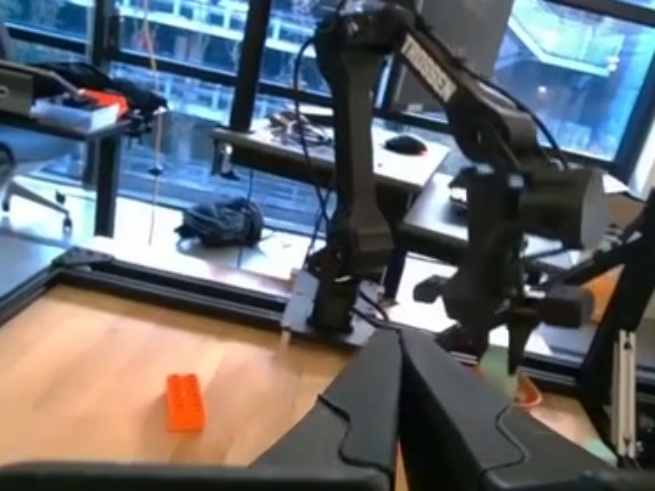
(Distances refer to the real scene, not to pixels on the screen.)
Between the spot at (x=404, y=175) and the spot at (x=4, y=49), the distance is 264 cm.
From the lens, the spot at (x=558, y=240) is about 53 cm away.
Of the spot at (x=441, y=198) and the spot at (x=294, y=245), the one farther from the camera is the spot at (x=294, y=245).
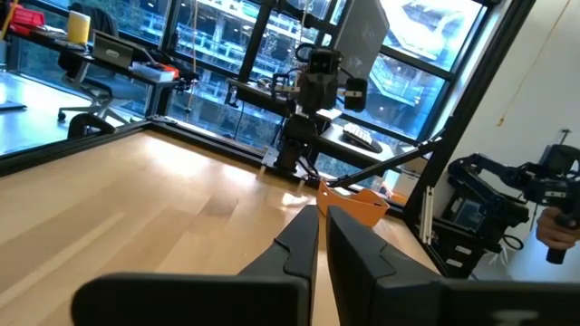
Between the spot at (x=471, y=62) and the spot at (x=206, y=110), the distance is 310 cm.
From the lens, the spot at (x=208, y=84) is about 349 cm away.
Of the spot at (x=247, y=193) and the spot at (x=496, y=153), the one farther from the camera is the spot at (x=496, y=153).
